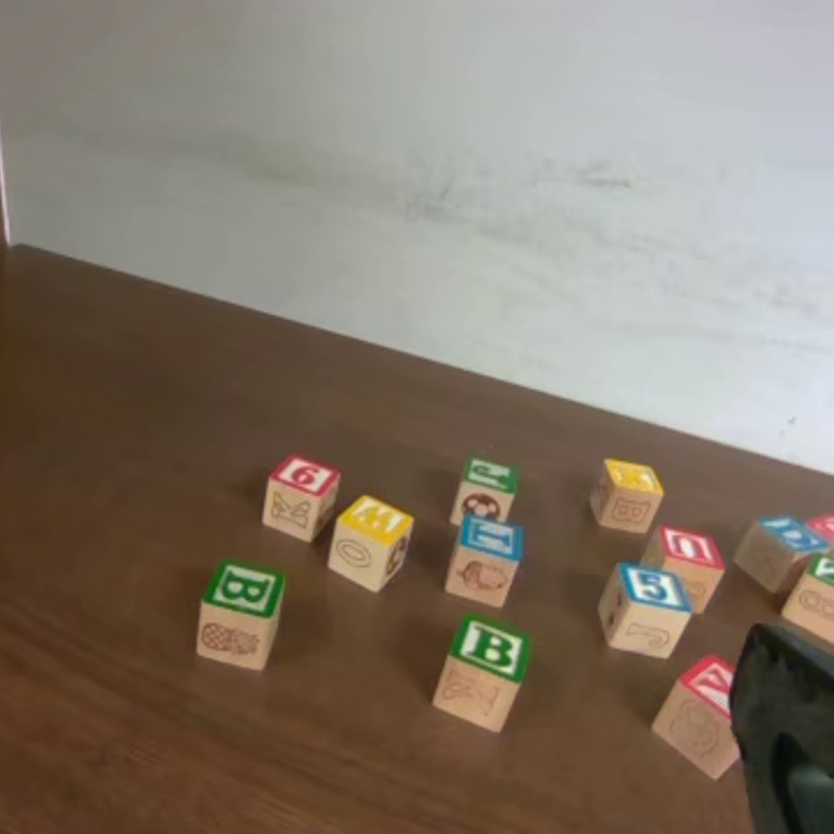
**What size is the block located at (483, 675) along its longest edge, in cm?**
That's around 4.1 centimeters.

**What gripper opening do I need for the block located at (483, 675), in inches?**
Around 1.2 inches across.

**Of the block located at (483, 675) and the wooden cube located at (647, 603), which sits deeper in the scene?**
The farther one is the wooden cube.

